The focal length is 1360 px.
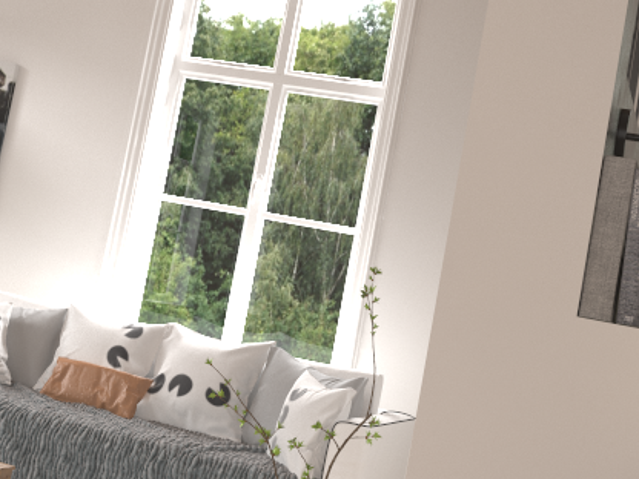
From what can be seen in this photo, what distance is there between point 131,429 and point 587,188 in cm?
292

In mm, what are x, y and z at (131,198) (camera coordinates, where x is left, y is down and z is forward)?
(855, -183, 6168)

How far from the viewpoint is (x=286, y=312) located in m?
6.13

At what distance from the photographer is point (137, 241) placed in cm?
630

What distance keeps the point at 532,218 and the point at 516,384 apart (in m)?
0.28

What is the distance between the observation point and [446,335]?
2.37 metres

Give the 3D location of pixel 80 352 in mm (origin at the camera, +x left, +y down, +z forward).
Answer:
(937, 444, 5338)

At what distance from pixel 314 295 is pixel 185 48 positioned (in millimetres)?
1309

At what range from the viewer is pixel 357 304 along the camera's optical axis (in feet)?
19.2

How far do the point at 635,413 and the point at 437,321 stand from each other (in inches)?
13.6

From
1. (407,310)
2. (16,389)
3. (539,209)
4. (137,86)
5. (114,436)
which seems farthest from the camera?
(137,86)

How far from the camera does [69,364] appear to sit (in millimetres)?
5253

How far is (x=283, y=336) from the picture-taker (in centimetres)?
613

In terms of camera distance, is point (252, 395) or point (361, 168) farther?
point (361, 168)

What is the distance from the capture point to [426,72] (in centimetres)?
585

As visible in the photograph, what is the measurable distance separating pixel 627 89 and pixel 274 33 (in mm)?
3766

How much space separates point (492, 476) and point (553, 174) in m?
0.51

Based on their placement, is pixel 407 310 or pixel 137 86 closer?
pixel 407 310

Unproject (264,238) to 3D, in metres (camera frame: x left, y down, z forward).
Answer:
(0.25, 0.00, 6.19)

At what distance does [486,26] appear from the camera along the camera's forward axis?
7.87 feet

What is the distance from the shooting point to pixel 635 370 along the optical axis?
2292 millimetres

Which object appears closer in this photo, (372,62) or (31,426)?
(31,426)

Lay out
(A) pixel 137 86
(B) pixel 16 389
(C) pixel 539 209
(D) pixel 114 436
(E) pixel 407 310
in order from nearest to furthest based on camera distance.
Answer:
1. (C) pixel 539 209
2. (D) pixel 114 436
3. (B) pixel 16 389
4. (E) pixel 407 310
5. (A) pixel 137 86
